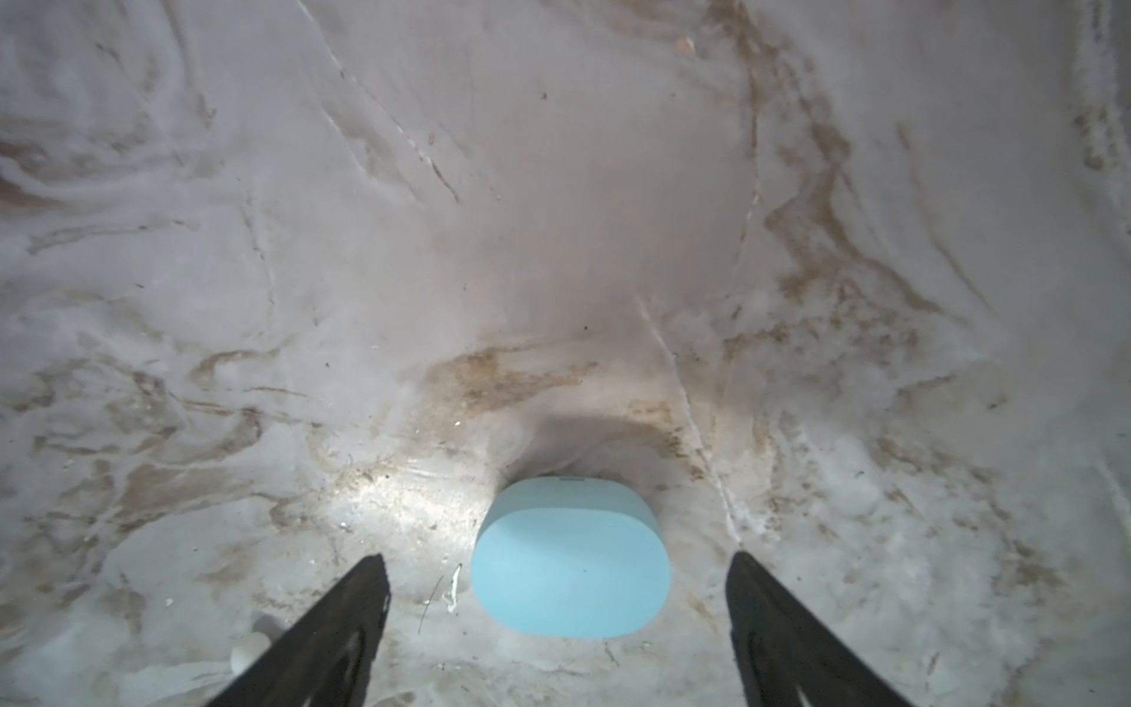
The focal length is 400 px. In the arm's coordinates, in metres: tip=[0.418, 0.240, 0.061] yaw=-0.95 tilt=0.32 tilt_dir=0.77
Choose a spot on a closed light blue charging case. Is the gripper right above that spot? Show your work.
Closed light blue charging case: pixel (568, 559)
Where the gripper would land: (563, 533)
Offset right in the image ~ 0.002 m
Offset up in the image ~ -0.008 m
Image right, in the arm's axes = (cos(yaw), sin(yaw)) = (cos(-0.95), sin(-0.95)) = (0.582, -0.813)
Image up, in the arm's axes = (-sin(yaw), cos(yaw)) = (0.813, 0.582)
Move = offset right * image right + offset up * image up = 0.002 * (0.582, -0.813) + (-0.008) * (0.813, 0.582) = (-0.005, -0.006) m
Target = tip + move = (0.418, 0.240) + (-0.005, -0.006) = (0.413, 0.234) m
Length of the move = sqrt((-0.005)**2 + (-0.006)**2) = 0.008 m
Lined up (within 0.02 m)? 0.008 < 0.02, so yes
